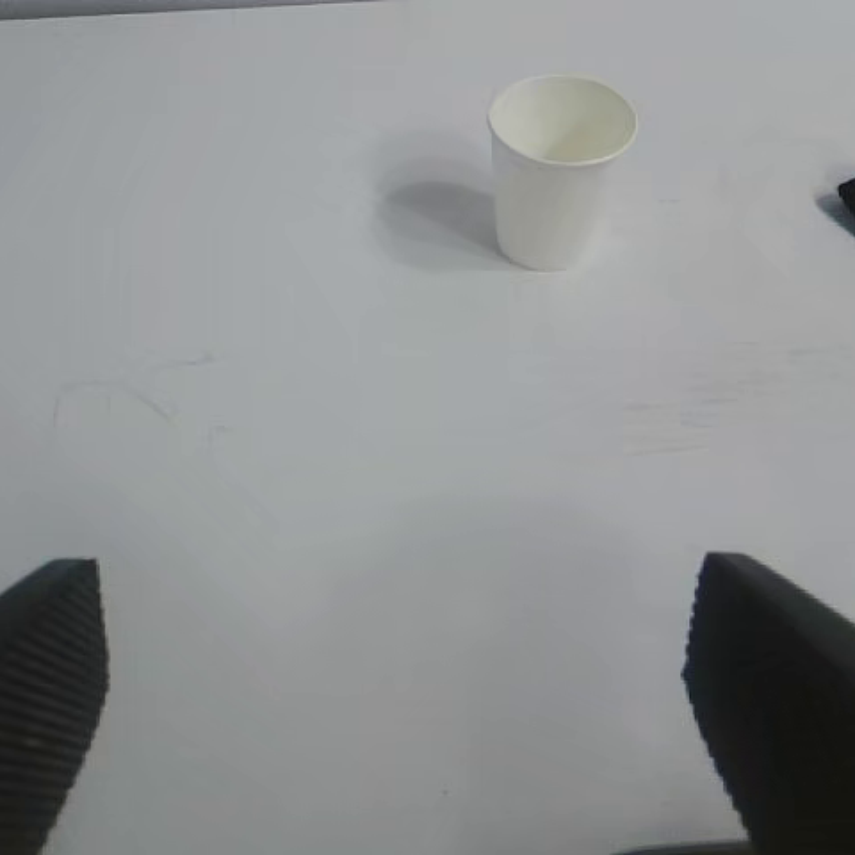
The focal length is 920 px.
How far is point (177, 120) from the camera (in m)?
0.587
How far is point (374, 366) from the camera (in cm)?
47.0
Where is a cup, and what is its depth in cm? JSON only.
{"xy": [560, 129], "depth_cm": 49.4}
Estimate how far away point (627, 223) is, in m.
0.527
